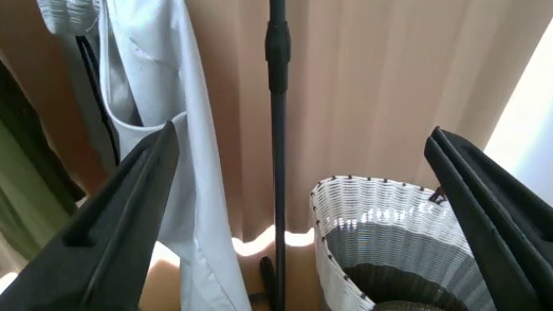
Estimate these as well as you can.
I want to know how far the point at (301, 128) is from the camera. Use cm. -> 86.9 centimeters
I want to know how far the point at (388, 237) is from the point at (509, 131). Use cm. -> 49.4 centimeters
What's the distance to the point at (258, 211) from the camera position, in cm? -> 102.3 centimeters
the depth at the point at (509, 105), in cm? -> 95.1 centimeters
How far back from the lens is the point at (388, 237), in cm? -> 81.5 centimeters
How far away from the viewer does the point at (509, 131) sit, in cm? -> 96.6 centimeters
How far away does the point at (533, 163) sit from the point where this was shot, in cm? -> 92.3 centimeters
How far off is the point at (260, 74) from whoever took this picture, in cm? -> 73.9 centimeters
